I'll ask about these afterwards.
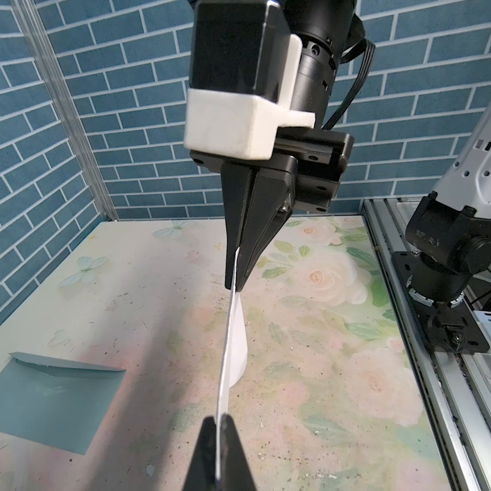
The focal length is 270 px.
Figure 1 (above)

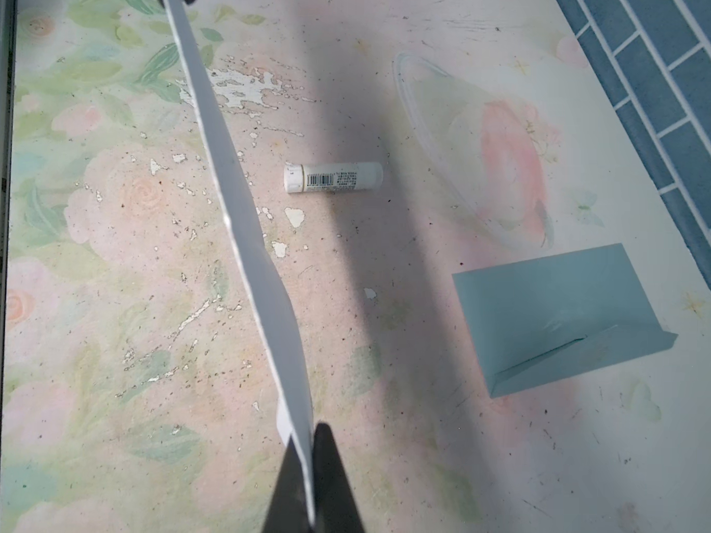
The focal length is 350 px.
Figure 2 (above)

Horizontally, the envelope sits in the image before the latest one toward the left.
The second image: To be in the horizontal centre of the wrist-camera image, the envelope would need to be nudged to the left.
